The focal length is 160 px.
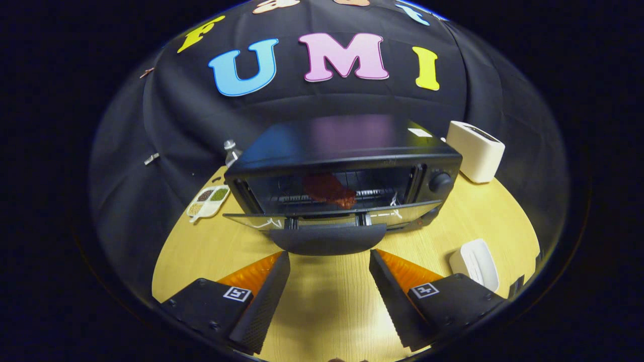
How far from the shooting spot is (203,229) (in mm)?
364

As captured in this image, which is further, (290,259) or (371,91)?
(371,91)

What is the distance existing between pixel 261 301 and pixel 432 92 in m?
0.973

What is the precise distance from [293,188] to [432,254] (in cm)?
32.2

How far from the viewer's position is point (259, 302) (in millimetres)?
62

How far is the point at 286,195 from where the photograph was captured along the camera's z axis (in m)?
0.340

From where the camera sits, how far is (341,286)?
223mm

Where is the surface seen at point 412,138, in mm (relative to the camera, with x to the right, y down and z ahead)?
(128, -86, 214)

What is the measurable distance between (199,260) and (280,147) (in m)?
0.374

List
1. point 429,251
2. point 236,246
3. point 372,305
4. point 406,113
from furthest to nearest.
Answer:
point 406,113, point 236,246, point 429,251, point 372,305

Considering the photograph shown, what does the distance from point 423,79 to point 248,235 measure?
988mm

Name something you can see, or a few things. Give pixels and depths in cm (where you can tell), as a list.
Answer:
- dark handle (327, 239)
- black oven (347, 166): 18.1 cm
- wire rack (369, 194)
- reddish-brown food (329, 190)
- bench (326, 302): 20.2 cm

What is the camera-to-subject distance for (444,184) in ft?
0.611

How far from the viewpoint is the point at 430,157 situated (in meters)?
0.173

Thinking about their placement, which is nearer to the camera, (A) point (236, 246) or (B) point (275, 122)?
(A) point (236, 246)

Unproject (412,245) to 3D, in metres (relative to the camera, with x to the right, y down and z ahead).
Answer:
(0.162, 0.126, 0.265)

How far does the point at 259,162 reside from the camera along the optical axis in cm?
19.9

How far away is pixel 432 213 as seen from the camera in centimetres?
23.3
